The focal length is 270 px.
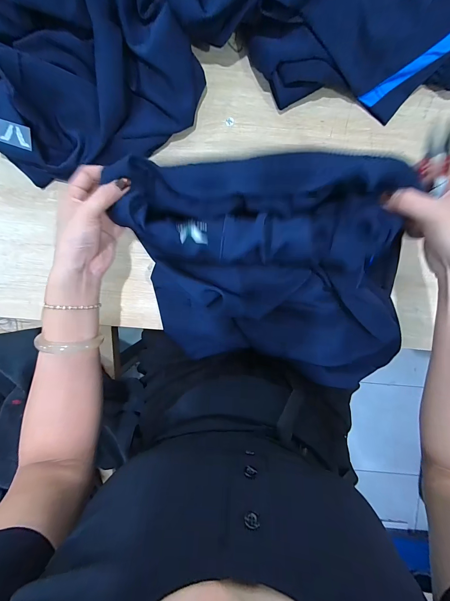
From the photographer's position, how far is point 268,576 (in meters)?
0.17

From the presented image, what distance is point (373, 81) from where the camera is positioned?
339 mm

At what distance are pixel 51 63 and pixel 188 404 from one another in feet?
1.51

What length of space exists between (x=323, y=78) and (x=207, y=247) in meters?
0.26

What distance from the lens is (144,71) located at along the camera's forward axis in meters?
0.34

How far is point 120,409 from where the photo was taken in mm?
431

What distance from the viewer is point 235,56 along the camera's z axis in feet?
1.22

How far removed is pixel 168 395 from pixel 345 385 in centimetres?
28.9

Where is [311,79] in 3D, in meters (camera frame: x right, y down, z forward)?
(0.109, -0.279, 0.342)

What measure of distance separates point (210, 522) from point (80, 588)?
8.0 cm

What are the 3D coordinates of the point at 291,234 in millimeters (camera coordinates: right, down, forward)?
(75, -75, 308)

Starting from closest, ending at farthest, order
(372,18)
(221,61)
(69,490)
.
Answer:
(69,490)
(372,18)
(221,61)

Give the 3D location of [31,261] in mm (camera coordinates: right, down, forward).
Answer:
(-291, -58, 407)

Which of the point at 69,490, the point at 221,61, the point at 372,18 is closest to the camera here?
the point at 69,490

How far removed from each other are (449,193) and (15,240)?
539 millimetres

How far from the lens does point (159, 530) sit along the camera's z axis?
0.18 m

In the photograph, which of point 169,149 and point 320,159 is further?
point 169,149

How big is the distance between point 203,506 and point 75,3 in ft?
1.66

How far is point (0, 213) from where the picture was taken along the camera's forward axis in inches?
15.43

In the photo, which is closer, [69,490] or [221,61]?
[69,490]

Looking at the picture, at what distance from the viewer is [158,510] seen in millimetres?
192

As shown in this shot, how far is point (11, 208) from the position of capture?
393 mm

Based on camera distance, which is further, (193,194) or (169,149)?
(169,149)
